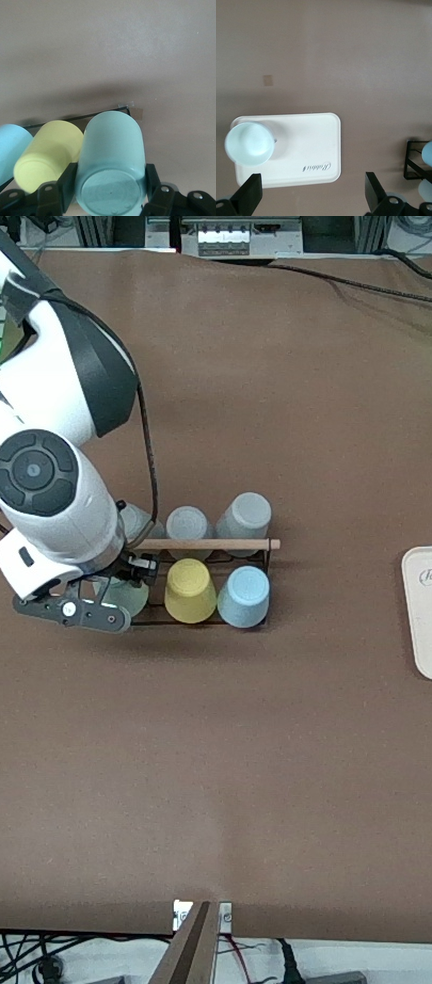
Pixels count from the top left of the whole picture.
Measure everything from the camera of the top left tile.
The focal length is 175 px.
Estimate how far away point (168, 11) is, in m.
0.299
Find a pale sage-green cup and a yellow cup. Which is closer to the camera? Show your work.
Pale sage-green cup: at (109, 148), depth ≈ 14.6 cm
Yellow cup: at (51, 153), depth ≈ 20.5 cm
Comparison: 14.6 < 20.5
Closer: pale sage-green cup
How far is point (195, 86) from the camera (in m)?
0.332
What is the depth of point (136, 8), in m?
0.297
